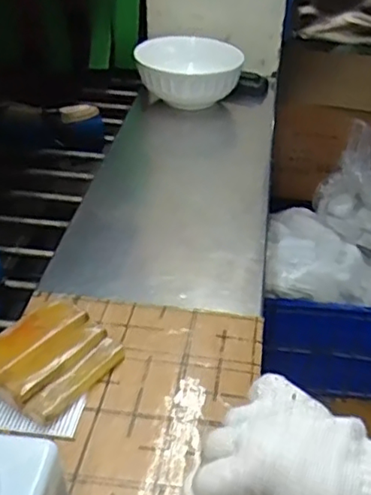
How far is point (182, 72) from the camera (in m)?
0.951
